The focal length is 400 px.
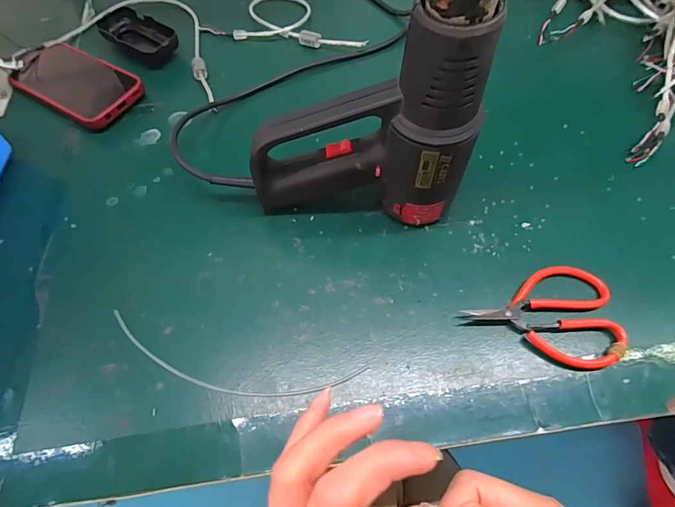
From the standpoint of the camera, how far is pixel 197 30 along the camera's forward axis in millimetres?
519

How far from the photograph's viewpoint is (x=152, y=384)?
306 mm

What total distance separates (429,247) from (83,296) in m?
0.31

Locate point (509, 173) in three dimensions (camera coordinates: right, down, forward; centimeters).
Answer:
(16.9, -7.9, 40.4)

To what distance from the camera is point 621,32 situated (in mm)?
476

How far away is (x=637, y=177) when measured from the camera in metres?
0.39

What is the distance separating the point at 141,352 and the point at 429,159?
0.27 m

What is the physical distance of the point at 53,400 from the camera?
0.30 m

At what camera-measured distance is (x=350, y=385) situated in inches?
12.14

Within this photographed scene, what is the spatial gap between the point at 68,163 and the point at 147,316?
0.22 meters

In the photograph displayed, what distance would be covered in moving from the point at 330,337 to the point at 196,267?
0.14 metres

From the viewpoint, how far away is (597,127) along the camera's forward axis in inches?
16.56

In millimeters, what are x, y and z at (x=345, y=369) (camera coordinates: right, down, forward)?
(6, 90, 314)

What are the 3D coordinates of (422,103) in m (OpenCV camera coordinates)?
(0.055, -0.099, 0.267)

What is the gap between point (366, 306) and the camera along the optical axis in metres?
0.34

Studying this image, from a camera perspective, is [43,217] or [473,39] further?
[43,217]

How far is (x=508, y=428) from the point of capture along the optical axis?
0.956 ft

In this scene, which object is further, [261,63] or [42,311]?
[261,63]

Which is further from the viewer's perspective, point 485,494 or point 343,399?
point 343,399

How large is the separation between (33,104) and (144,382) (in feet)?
1.27

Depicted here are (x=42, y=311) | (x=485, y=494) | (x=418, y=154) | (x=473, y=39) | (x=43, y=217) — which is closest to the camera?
(x=485, y=494)

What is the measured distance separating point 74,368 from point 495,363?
0.33 m

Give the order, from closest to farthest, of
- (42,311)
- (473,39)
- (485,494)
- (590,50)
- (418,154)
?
(485,494), (473,39), (418,154), (42,311), (590,50)
